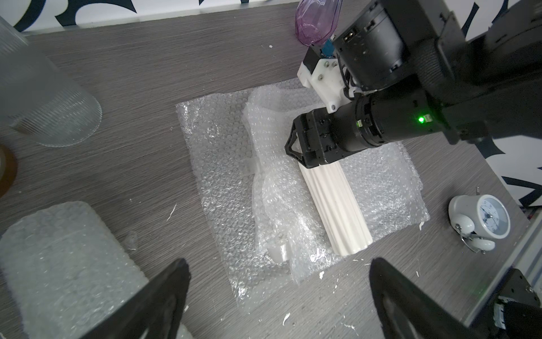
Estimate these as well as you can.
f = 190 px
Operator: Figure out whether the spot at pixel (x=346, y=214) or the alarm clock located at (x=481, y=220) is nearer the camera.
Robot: The spot at pixel (x=346, y=214).
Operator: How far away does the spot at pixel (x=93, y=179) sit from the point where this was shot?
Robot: 25.8 cm.
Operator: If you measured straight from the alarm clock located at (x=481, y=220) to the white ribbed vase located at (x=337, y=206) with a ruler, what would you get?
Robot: 29.4 cm.
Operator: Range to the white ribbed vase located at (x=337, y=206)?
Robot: 27.2 cm.
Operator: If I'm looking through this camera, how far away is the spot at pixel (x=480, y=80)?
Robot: 11.9 cm.
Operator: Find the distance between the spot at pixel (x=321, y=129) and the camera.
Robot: 23.5 cm.
